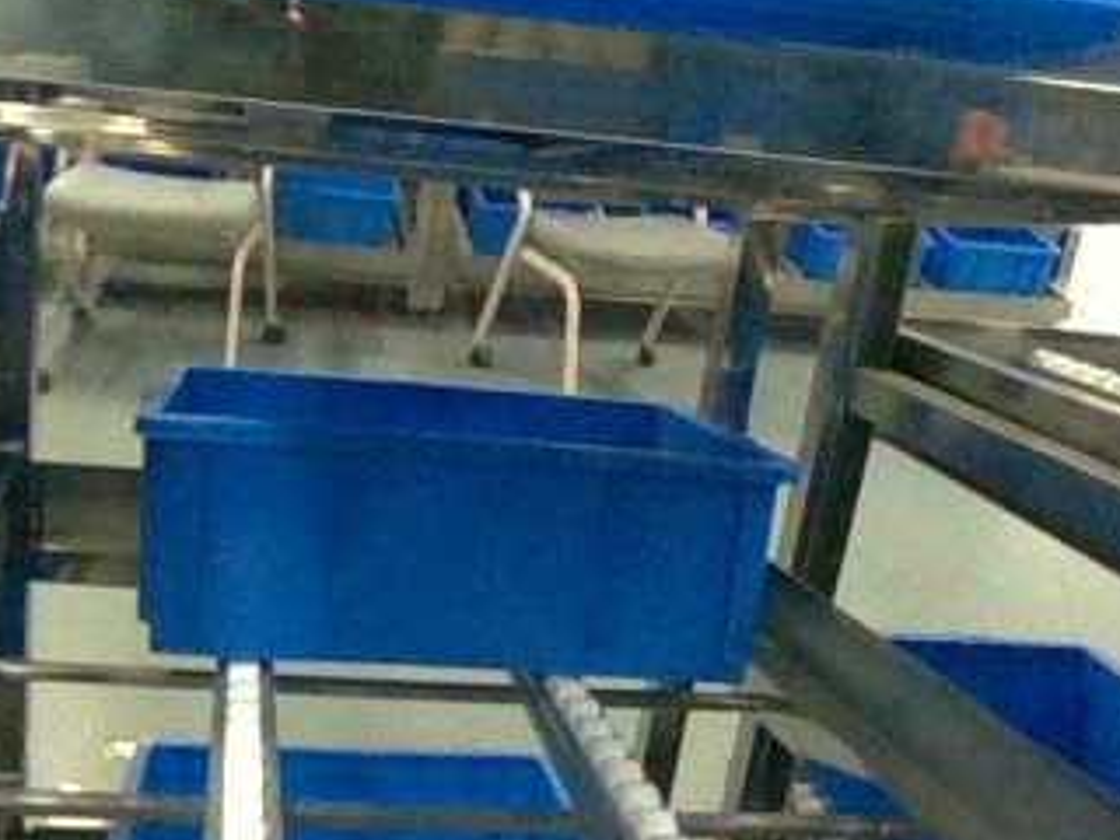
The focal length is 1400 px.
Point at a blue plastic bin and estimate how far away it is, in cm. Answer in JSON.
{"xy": [561, 533], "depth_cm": 101.6}
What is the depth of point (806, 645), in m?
1.101
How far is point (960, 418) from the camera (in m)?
1.073
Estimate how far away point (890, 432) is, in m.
1.193
